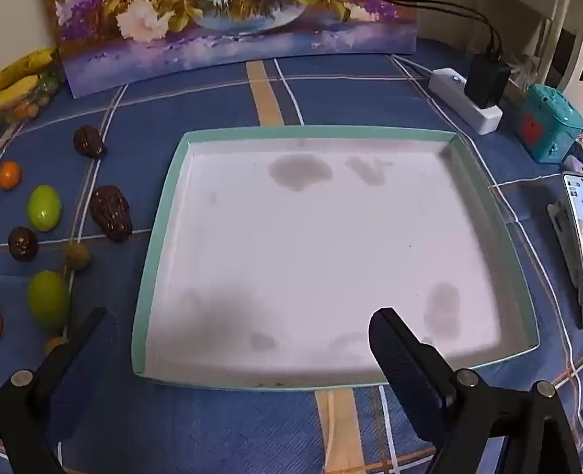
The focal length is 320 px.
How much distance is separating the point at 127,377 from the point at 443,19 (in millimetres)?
754

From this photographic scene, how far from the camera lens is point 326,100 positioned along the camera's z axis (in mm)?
368

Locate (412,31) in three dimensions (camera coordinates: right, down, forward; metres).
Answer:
(0.221, -0.339, 0.436)

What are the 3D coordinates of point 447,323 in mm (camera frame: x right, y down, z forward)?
(123, 67, 223)

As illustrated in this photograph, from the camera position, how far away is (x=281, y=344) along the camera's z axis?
8.44 inches

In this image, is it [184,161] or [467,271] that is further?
[184,161]

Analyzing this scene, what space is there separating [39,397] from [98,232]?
24.7 centimetres

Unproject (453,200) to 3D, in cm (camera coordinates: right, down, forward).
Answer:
(16.2, -3.3, 28.9)

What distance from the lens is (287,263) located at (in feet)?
0.819

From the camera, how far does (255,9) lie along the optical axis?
1.250 feet

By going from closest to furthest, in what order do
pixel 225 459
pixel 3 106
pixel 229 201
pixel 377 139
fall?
pixel 225 459 < pixel 229 201 < pixel 377 139 < pixel 3 106

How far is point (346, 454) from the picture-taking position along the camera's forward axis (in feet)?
0.567

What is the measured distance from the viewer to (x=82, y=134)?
302 millimetres

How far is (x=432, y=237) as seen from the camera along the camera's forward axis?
26.5 centimetres

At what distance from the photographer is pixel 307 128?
0.301m

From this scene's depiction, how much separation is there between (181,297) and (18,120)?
1.580ft

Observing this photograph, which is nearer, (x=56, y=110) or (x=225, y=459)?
(x=225, y=459)

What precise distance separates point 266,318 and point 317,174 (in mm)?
146

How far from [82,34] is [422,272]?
54.0 centimetres

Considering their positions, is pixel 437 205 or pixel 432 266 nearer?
pixel 432 266

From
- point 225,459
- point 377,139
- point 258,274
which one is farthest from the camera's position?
point 377,139

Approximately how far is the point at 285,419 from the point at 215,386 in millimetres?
53

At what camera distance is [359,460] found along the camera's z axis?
0.170 m
